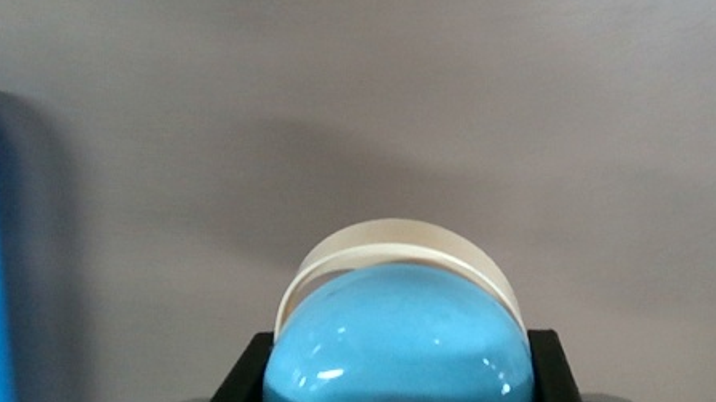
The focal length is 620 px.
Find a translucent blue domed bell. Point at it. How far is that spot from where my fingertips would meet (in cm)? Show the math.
Where the fingertips would meet: at (404, 356), depth ~ 16.4 cm
Translucent blue domed bell: at (401, 385), depth ~ 11.6 cm
Forward = object depth - fingertip depth = 11.6 - 16.4 = -4.8 cm
Right of the fingertips ~ 0.2 cm
Down from the fingertips ~ -1.2 cm
Straight-line distance = sqrt(forward**2 + right**2 + down**2) = sqrt((-4.8)**2 + 0.2**2 + (-1.2)**2) = 5.0 cm
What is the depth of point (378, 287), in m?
0.126
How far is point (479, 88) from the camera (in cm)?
24.9
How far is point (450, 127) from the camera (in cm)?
25.4
